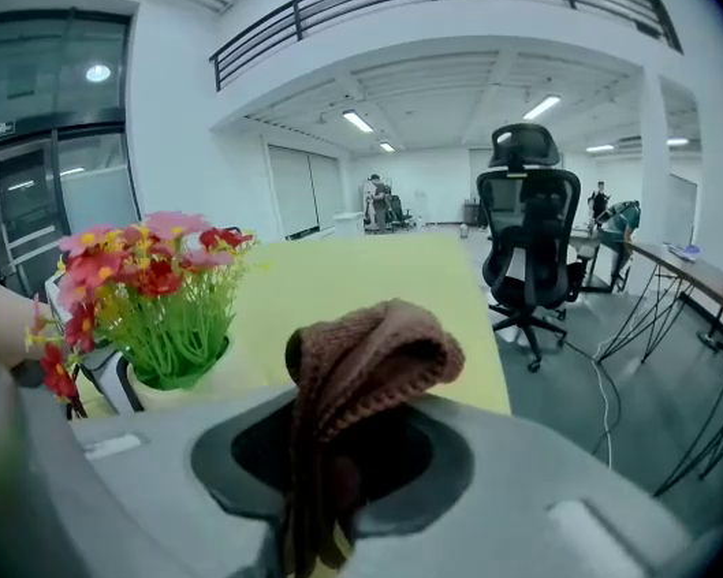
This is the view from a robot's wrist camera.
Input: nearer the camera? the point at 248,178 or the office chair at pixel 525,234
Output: office chair at pixel 525,234
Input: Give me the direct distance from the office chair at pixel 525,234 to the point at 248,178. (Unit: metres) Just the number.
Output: 3.721
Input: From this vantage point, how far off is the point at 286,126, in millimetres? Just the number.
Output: 3241
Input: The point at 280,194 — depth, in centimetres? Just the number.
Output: 384.7
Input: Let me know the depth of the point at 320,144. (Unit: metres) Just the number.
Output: 4.605
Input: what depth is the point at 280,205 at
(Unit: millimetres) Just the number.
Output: 3889
